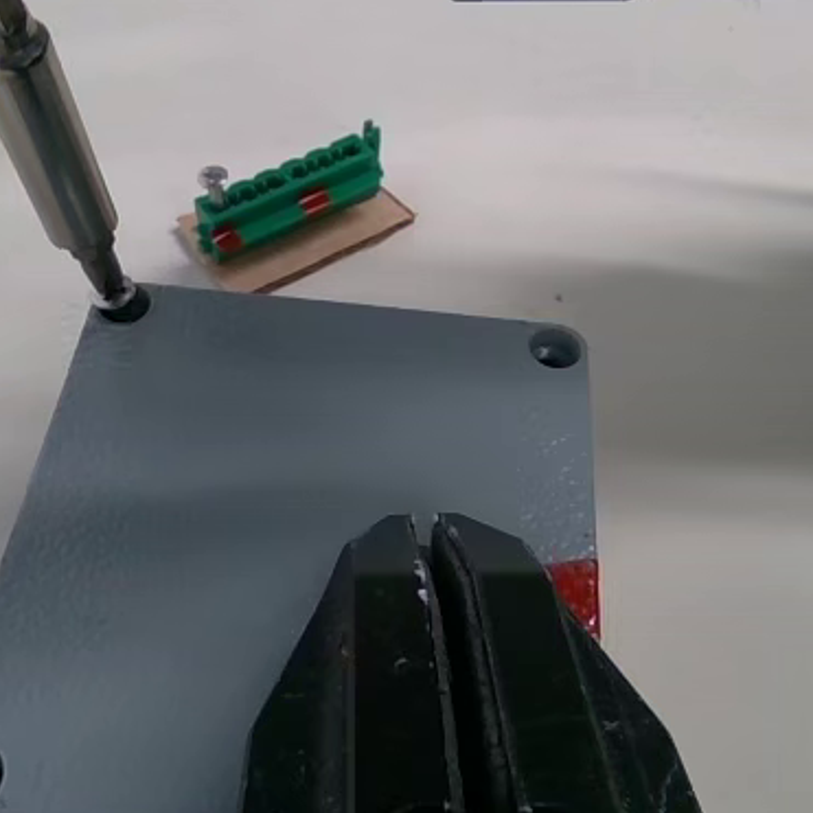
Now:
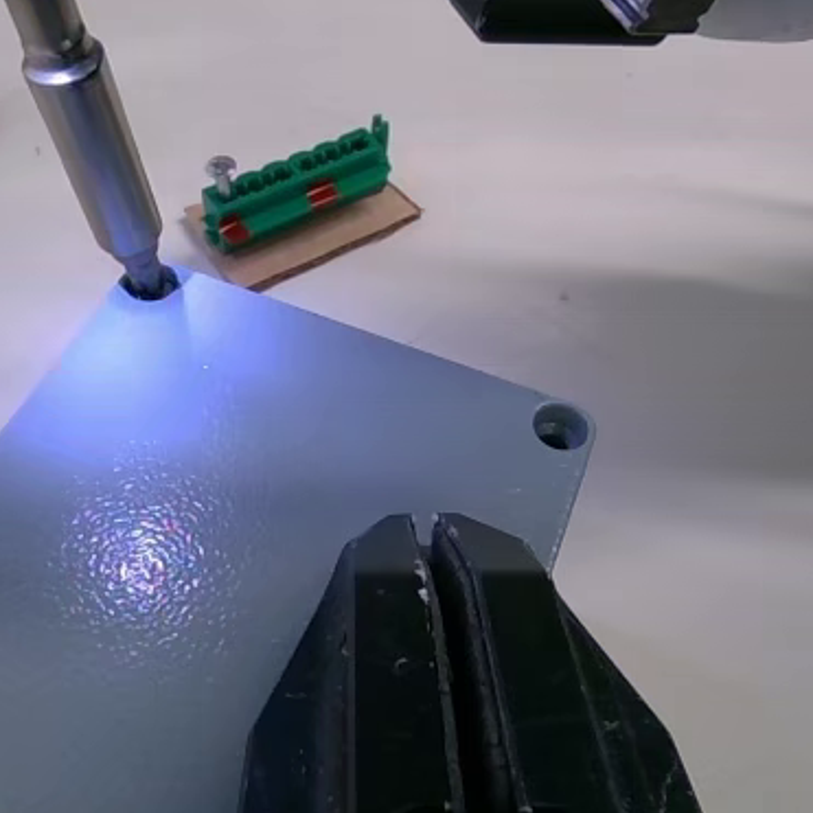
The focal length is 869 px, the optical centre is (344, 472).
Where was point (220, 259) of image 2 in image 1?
[214, 269]
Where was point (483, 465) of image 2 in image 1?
[482, 472]
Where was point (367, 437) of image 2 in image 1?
[365, 447]
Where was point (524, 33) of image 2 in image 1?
moved
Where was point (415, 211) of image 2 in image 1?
[408, 216]
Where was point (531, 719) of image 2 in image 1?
on the gripper
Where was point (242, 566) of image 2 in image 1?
[245, 580]
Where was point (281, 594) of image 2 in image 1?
[285, 608]
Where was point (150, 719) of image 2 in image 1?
[157, 736]
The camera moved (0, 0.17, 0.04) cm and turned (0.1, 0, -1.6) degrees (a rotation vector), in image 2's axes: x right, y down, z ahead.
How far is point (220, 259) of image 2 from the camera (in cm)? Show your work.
Same point in image 1: (214, 269)
Lens distortion: small
Without the rotation = (214, 269) rotated by (-0.1, 0, 1.6) degrees = (220, 267)
Shift in y = 267 - 259 = 8 px, too small to triangulate
Depth by eye ~ 20.5 cm
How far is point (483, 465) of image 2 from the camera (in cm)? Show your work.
Same point in image 1: (482, 472)
Lens distortion: small
Without the rotation = (482, 472) rotated by (-0.1, 0, 1.6) degrees = (482, 477)
Shift in y = 477 - 465 = 12 px
Pixels from centre = 477 - 472 = 5 px
Depth = (focal length * move down - pixels from centre * move ahead) / shift = (869 * 0.17 - 5 * 0.04) / 12 = (147.73 - 0.2) / 12 = 147.53 / 12 = 12.3 cm
